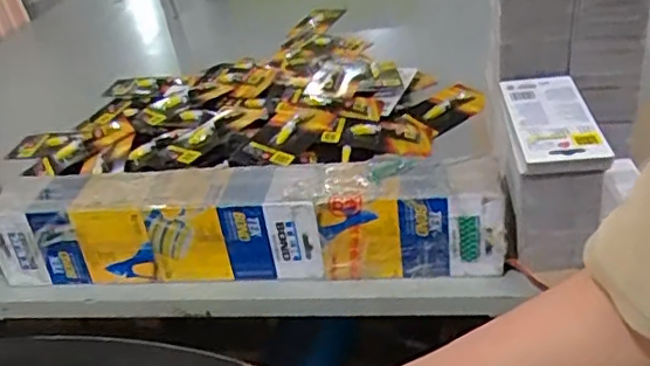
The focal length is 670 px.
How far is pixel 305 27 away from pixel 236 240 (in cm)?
83.2

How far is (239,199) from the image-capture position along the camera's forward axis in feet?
2.105

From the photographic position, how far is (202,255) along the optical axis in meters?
0.668

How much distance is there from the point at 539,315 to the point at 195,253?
36.1cm

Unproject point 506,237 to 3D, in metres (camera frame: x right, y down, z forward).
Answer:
(0.166, 0.050, 0.606)

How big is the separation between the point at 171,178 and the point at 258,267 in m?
0.132

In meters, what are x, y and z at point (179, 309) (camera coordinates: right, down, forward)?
(-0.144, 0.125, 0.662)

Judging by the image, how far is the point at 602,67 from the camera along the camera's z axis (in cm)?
68.7

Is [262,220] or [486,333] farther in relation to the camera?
[262,220]

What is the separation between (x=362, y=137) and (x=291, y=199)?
286 millimetres

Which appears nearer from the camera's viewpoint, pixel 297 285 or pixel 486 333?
pixel 486 333

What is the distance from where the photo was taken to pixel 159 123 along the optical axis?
0.959 m

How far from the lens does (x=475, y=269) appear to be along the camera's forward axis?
0.627 meters

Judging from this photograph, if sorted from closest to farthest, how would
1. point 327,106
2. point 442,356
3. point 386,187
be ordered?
point 442,356 → point 386,187 → point 327,106

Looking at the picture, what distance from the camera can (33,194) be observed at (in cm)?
70.1

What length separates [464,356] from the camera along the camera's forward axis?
1.411ft

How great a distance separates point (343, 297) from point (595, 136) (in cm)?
27.0

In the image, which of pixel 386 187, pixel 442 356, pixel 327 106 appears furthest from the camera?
pixel 327 106

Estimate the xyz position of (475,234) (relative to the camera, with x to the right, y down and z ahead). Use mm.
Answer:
(138, 47, 611)

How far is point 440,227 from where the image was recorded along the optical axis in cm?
61.3

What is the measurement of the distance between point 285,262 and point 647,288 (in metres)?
0.373

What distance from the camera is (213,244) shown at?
66.2cm

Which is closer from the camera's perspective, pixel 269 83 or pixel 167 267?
pixel 167 267
